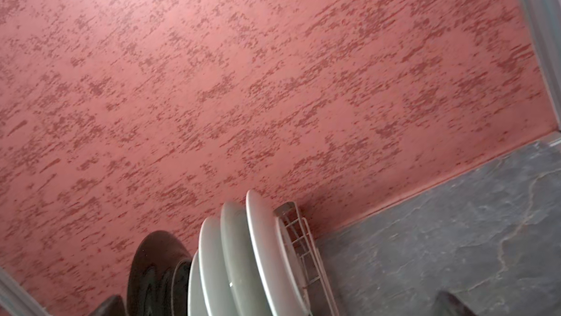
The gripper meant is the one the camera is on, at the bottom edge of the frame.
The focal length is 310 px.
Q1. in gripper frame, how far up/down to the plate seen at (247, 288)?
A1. 17.9 cm down

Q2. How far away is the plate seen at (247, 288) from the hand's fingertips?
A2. around 23.5 cm

